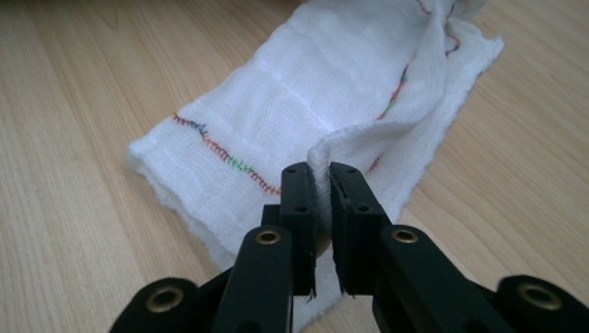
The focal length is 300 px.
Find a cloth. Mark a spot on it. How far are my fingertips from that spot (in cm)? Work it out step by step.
Where the fingertips would meet: pixel (317, 183), depth ≈ 11.2 cm
Cloth: pixel (346, 93), depth ≈ 18.3 cm
Ahead = object depth - fingertip depth = 18.3 - 11.2 = 7.1 cm
Right of the fingertips ≈ 2.3 cm
Down from the fingertips ≈ -5.1 cm
Straight-line distance = √(ahead² + right² + down²) = √(7.1² + 2.3² + (-5.1)²) = 9.0 cm
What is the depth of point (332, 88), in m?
0.183
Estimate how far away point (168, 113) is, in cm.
17.3
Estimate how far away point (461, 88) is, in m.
0.217
